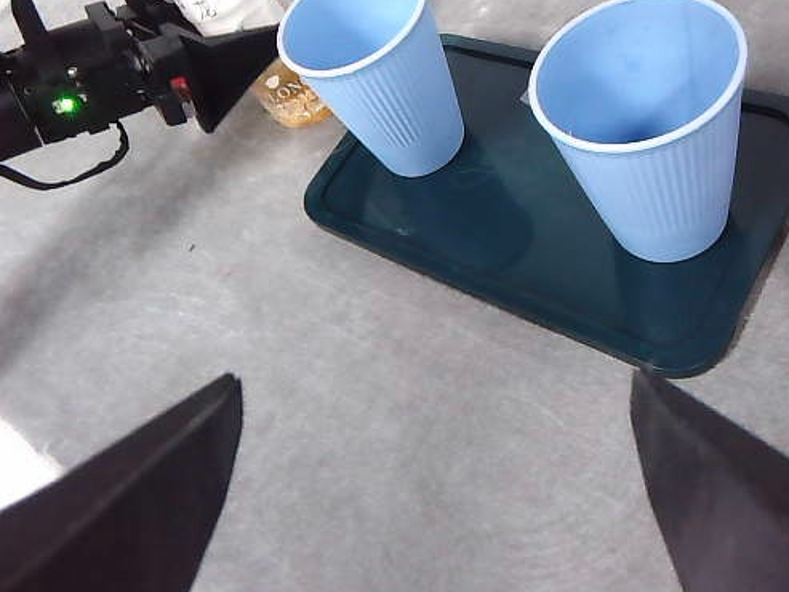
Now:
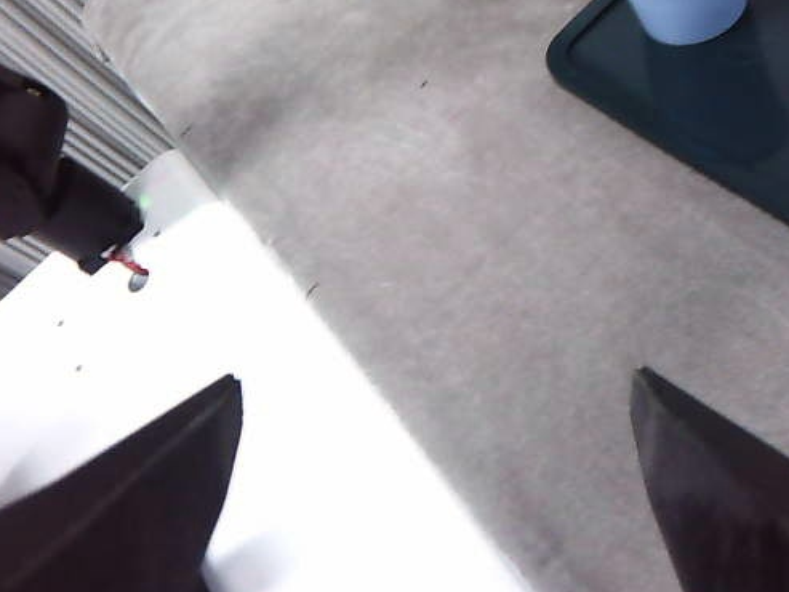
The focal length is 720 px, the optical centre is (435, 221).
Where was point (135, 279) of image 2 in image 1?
out of view
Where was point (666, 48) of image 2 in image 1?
[407, 180]
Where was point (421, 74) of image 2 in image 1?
[188, 238]
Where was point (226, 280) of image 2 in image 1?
[1, 502]
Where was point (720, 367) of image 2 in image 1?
[502, 469]
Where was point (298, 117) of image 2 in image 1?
[64, 305]
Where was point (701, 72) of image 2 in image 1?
[439, 198]
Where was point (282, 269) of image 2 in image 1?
hidden
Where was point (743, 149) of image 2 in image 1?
[484, 261]
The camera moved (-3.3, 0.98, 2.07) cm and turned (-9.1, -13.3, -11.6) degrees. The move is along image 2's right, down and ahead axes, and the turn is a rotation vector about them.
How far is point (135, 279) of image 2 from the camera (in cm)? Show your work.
Same point in image 1: out of view, so can't triangulate
Depth ≈ 51.4 cm
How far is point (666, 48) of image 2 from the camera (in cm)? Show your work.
Same point in image 1: (407, 180)
Lens distortion: small
Without the rotation = (407, 180) rotated by (9.1, 13.3, 11.6) degrees = (598, 74)
Parallax in x = 598 - 666 = -68 px
Pixels from centre = 598 - 435 = 163 px
Depth = (focal length · move right - pixels from centre · move ahead) / parallax = (720 · (-3.3) - 163 · 2.07) / (-68) = (-2376 - 337.41) / (-68) = -2713.41 / (-68) = 39.9 cm
